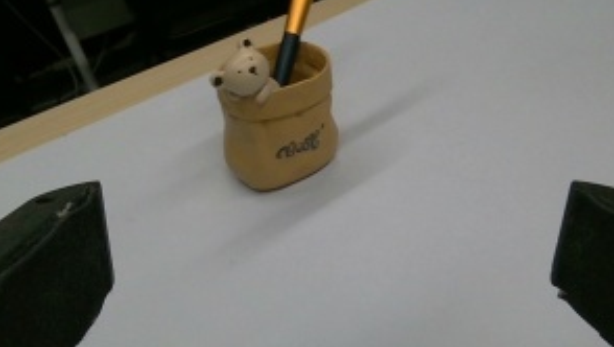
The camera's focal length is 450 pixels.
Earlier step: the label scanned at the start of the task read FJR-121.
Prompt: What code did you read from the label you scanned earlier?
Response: FJR-121

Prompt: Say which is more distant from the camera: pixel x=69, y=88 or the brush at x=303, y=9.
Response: Pixel x=69, y=88

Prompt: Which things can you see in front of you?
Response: I can see a tan pot with a small bear figure on it, a black and orange stick-like item inside it, a white tabletop and my two dark gripper fingers.

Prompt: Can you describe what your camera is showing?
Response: A tan, sack-shaped pot decorated with a little bear stands on a white table with a slim item sticking out of it, seen between two dark gripper fingers.

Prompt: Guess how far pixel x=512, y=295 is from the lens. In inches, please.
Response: ~9.4 in

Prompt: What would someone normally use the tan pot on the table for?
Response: Holding pens, brushes or similar items

